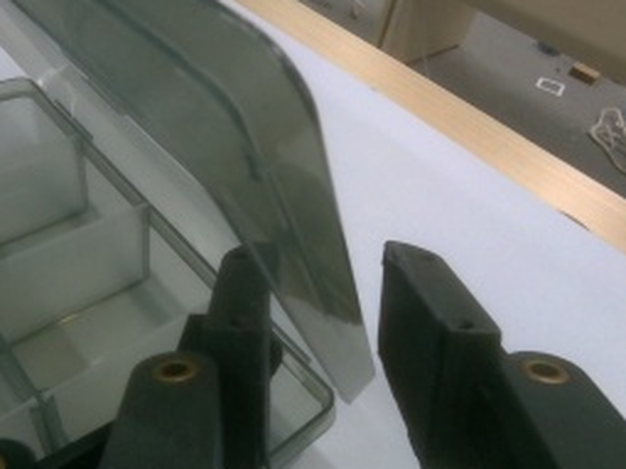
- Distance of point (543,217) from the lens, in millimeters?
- Approximately 310 millimeters.
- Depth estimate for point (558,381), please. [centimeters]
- Approximately 6.9 centimeters.
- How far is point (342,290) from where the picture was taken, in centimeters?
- Approximately 9.7 centimeters.
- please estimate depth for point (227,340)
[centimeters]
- Approximately 7.4 centimeters.
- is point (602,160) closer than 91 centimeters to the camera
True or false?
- False.
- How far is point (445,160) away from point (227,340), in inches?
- Approximately 10.9 inches.
